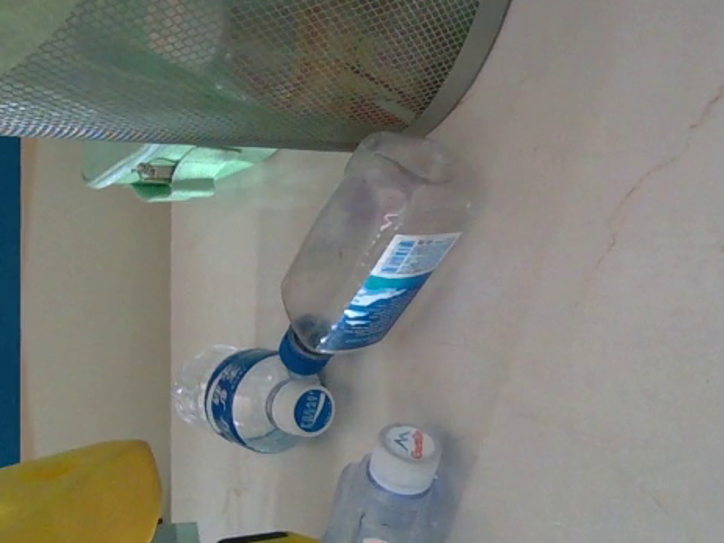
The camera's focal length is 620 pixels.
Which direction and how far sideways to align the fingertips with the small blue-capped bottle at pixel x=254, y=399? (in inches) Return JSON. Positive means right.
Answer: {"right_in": -4.8}
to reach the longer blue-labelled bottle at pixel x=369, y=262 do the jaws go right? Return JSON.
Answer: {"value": false}
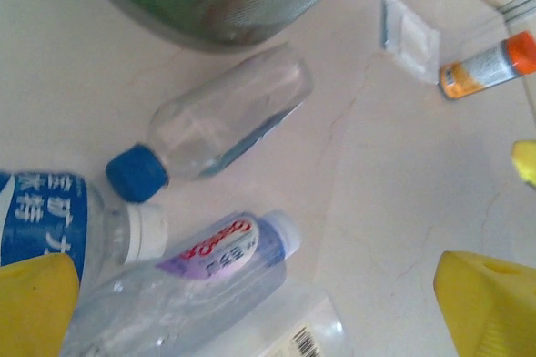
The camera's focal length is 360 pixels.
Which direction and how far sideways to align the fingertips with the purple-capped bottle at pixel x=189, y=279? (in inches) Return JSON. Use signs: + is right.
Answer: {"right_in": -1.3}
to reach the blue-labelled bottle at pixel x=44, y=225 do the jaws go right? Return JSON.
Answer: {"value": false}
